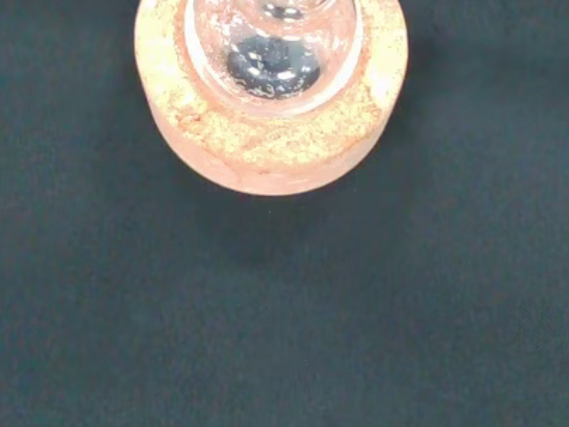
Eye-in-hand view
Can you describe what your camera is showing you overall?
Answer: I see a dark, plain surface that fills most of the view. At the top edge there is a thick, pale pinkish-tan ring with a speckled top, and a clear, shiny, glass-like object sits in its middle. The top of the object is cut off by the edge of the picture.
Order the spot at (404,7) and the spot at (175,420) by distance to the camera: which is closest? Use a full sentence.
Answer: In the depth comparison of the spot at (404,7) and the spot at (175,420), the closer one is the spot at (175,420).
Give the depth of the spot at (155,269) relative to the camera. Use a full sentence.
Answer: The distance from the camera to the spot at (155,269) is 0.256 m.
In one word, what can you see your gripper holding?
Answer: Nothing
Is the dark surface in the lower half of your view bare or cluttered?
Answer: It is bare, with nothing lying on it.
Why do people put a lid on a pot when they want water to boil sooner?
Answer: The lid traps heat and steam, so the water warms up faster.
